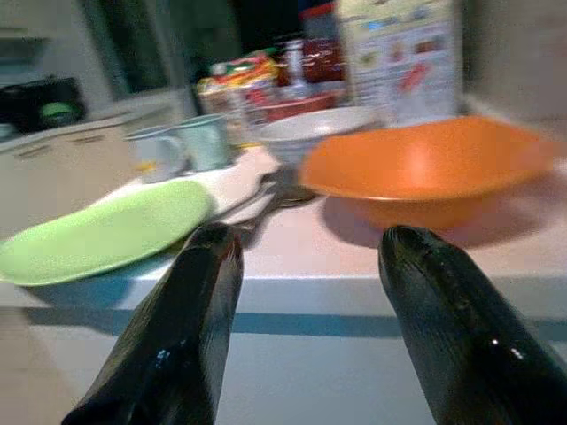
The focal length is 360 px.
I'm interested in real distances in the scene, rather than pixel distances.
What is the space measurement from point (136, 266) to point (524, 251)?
29.7cm

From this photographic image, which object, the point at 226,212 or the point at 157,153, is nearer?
the point at 226,212

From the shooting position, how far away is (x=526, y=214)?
0.267 m

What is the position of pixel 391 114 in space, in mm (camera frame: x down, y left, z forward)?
(-133, -152, 507)

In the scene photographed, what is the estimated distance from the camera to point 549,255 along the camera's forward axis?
22.5cm

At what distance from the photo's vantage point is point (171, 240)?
1.030ft

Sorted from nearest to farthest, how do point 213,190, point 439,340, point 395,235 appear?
1. point 439,340
2. point 395,235
3. point 213,190

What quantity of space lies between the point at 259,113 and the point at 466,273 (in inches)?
23.91

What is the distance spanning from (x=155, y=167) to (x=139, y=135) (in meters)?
0.066

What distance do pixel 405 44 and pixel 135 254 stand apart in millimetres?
416

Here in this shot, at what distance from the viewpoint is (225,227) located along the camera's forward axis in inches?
3.62

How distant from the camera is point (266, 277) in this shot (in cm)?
26.3

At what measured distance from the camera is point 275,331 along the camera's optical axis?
29.9cm

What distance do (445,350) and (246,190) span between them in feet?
1.316

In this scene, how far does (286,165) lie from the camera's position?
0.427 m

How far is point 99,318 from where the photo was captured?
0.353 m

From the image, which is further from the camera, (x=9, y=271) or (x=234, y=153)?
(x=234, y=153)

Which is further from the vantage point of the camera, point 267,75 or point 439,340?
point 267,75

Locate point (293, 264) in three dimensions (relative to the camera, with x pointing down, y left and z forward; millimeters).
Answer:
(42, -7, 271)

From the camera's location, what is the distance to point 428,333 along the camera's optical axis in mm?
72

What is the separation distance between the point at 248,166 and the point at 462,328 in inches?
20.15

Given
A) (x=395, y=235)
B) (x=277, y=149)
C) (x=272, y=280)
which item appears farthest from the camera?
(x=277, y=149)

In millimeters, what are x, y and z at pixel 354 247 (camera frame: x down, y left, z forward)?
(30, -55, 277)
